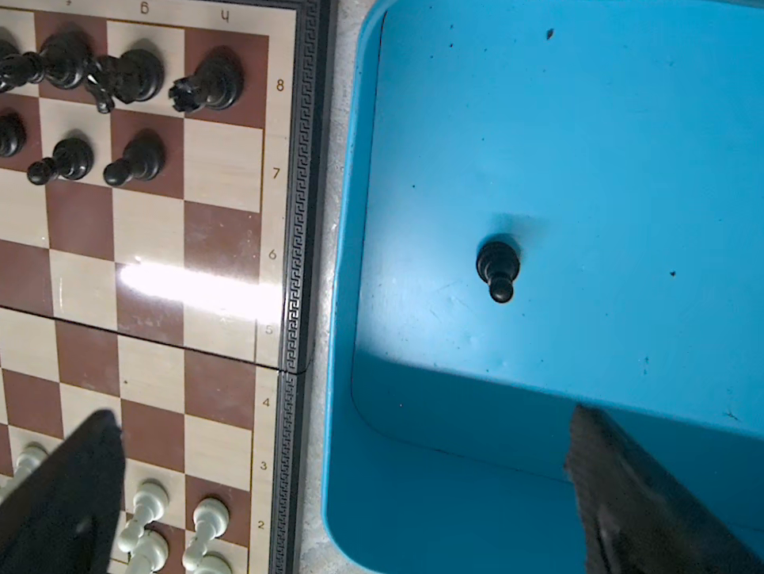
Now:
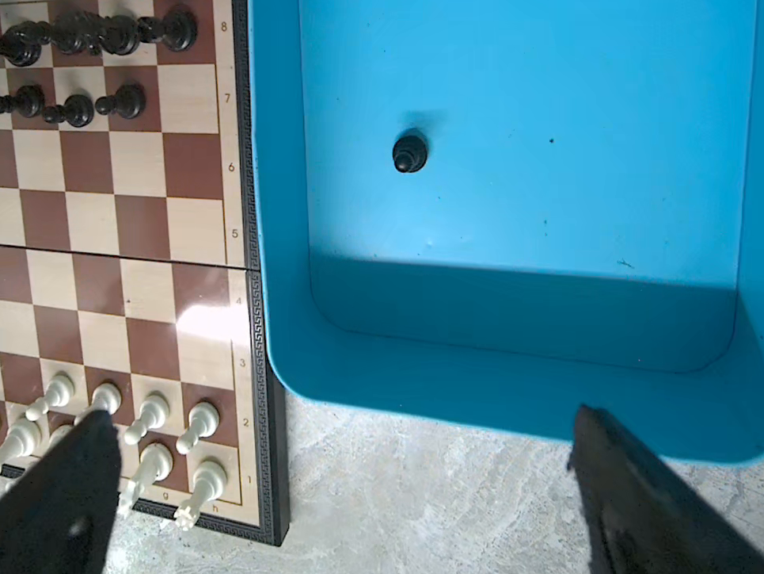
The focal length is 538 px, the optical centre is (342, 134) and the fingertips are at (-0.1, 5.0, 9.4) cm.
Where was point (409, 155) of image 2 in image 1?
[502, 272]
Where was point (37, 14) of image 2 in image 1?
[19, 26]
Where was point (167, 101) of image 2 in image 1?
[194, 164]
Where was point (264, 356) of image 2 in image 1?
[292, 462]
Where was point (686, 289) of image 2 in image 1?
out of view
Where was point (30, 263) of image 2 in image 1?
out of view
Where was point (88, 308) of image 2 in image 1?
[72, 381]
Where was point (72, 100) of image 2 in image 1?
[65, 146]
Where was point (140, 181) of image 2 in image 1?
[150, 252]
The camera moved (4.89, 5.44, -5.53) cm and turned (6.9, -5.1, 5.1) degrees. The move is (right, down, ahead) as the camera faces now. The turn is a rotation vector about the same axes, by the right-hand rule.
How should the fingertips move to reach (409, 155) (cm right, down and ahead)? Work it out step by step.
In image 1: (502, 272)
Lens distortion: small
With the camera's turn undone = (502, 272) rotated by (-6.9, 5.1, -5.1) degrees = (579, 331)
Disparity in y = 331 - 155 = 176 px
Pixels from centre = 331 - 134 = 197 px
Depth = (focal length * move down - pixels from centre * move ahead) / disparity = (538 * 5.44 - 197 * (-5.53)) / 176 = (2926.72 - (-1089.41)) / 176 = 4016.13 / 176 = 22.8 cm
Right of the camera = (x - centre x) * depth / focal length = (409 - 342) * 22.8 / 538 = 2.8 cm
Down from the camera = (y - centre y) * depth / focal length = (155 - 134) * 22.8 / 538 = 0.9 cm
From the fingertips = (right, down, depth) - fingertips = (2.8, 0.9, 22.8) - (-0.1, 5.0, 9.4) = (2.9, -4.1, 13.4) cm
Between the fingers? no
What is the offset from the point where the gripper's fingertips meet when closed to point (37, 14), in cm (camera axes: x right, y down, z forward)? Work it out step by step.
In image 1: (19, 26)
Lens distortion: small
With the camera's turn undone = (19, 26) rotated by (-6.9, 5.1, -5.1) degrees = (80, 121)
Disparity in y = 121 - 14 = 107 px
Pixels from centre = 121 - 134 = -13 px
Depth = (focal length * move down - pixels from centre * move ahead) / disparity = (538 * 5.44 - (-13) * (-5.53)) / 107 = (2926.72 - 71.89) / 107 = 2854.83 / 107 = 26.7 cm
Right of the camera ≈ -15.3 cm
Down from the camera ≈ -5.6 cm
From the fingertips = (right, down, depth) - fingertips = (-15.3, -5.6, 26.7) - (-0.1, 5.0, 9.4) = (-15.2, -10.6, 17.3) cm
Between the fingers? no
